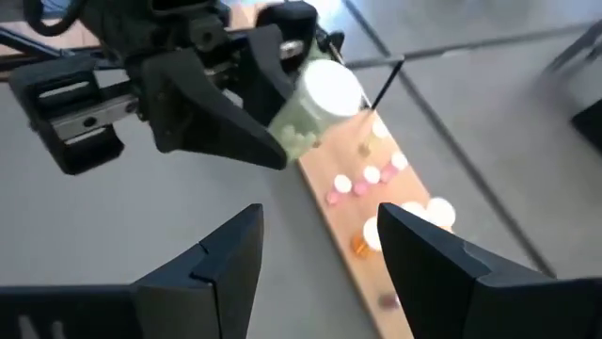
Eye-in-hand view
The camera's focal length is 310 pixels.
* **point <500, 180>-to-point <544, 95> depth gap:** 1.5ft
* **point <473, 173> distance from point <544, 95>:** 3.6ft
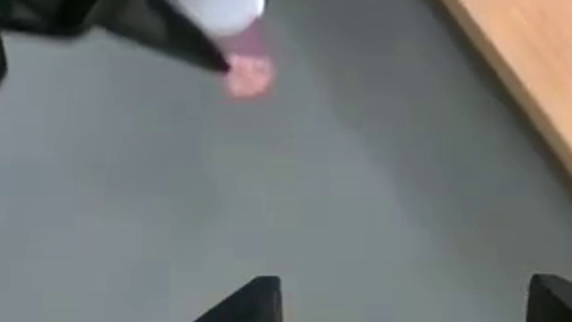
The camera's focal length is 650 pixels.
* **point <429, 135> distance from point <1, 195>:** 0.6ft
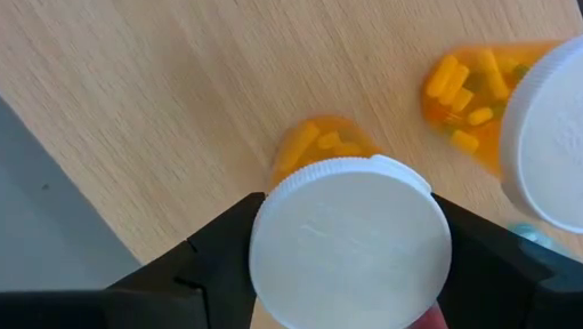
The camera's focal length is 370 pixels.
* **point <492, 98> distance from point <115, 77>:** 0.4ft
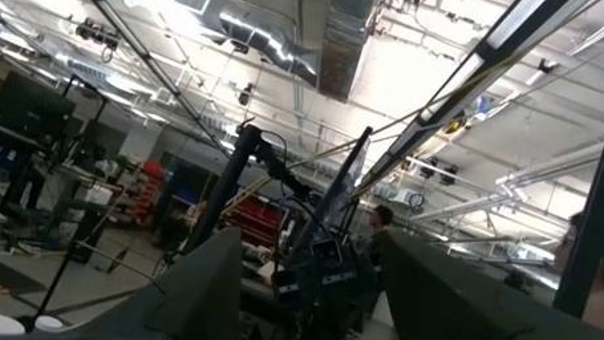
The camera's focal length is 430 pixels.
* **point <303, 303> distance from point <436, 279>:** 1.9ft
